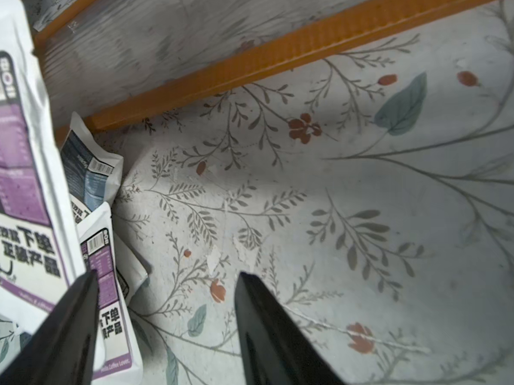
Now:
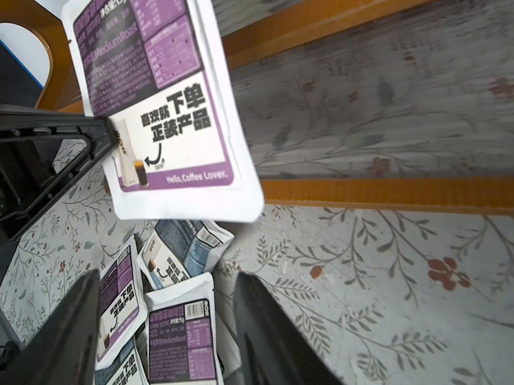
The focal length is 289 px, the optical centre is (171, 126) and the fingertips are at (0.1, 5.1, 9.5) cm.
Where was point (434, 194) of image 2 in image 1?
[283, 51]
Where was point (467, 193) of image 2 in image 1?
[307, 40]
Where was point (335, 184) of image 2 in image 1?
[204, 72]
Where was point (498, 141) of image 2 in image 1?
out of view
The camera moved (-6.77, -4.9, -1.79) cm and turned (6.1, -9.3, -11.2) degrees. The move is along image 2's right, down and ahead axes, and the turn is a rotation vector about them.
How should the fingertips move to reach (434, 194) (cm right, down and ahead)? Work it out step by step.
In image 1: (283, 51)
Lens distortion: small, but non-square pixels can throw off triangulation
Depth by eye ≈ 18.8 cm
Right of the camera ≈ 17.2 cm
Down from the camera ≈ 4.1 cm
Offset = (right, down, depth) - fingertips = (17.2, 4.1, 18.8) - (0.1, 5.1, 9.5) = (17.1, -1.0, 9.3) cm
Would closing now pinch that exact spot? no
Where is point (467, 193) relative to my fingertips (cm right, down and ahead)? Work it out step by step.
In image 1: (307, 40)
Lens distortion: small, but non-square pixels can throw off triangulation
Depth by eye ≈ 17.7 cm
Right of the camera ≈ 18.2 cm
Down from the camera ≈ 3.9 cm
Offset = (right, down, depth) - fingertips = (18.2, 3.9, 17.7) - (0.1, 5.1, 9.5) = (18.1, -1.2, 8.2) cm
Would closing now pinch that exact spot? no
